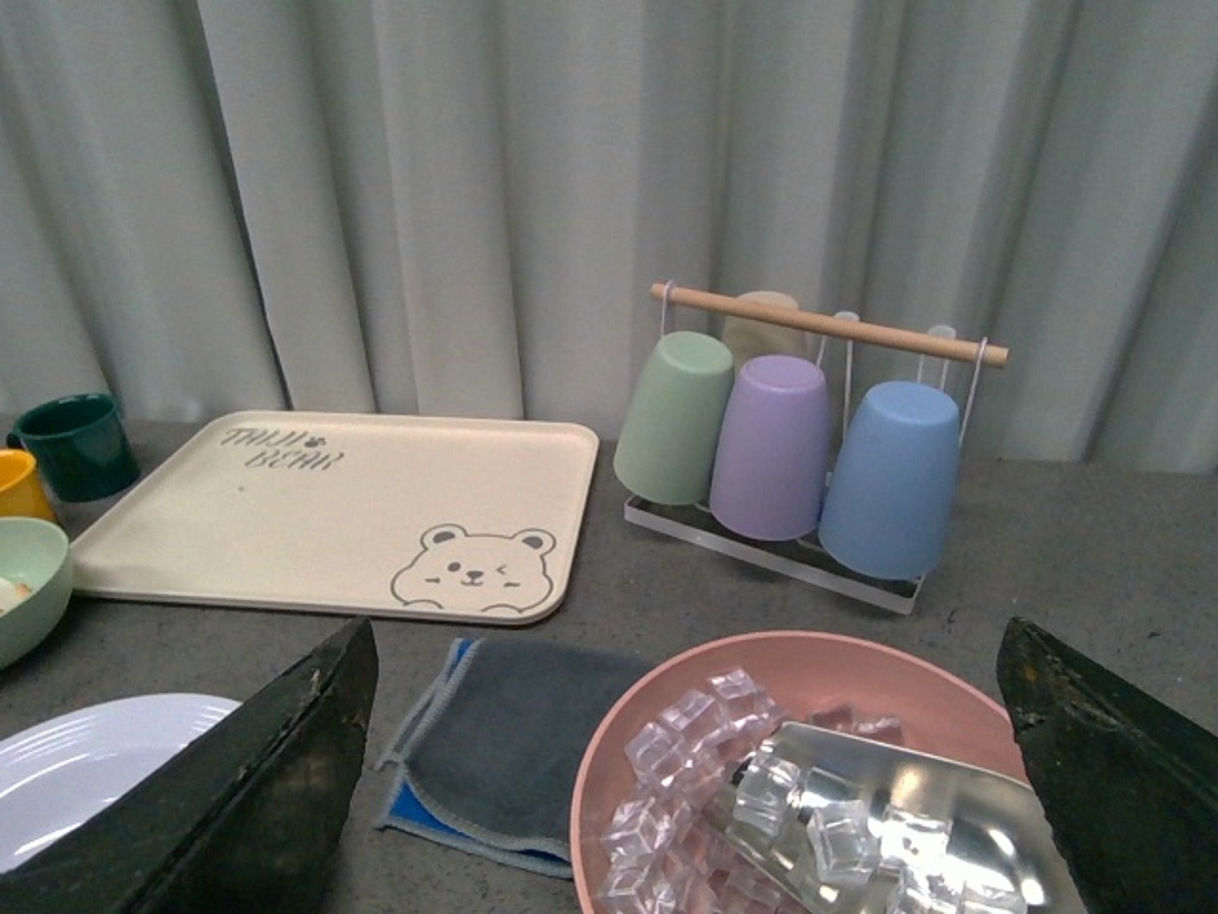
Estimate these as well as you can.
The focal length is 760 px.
If this image were displayed mirrored, would the dark green cup located at (73, 437) show up on the right or left half?
Answer: Right.
Is it untrue that the purple cup located at (771, 457) is not right of the dark green cup located at (73, 437)?
Answer: Yes.
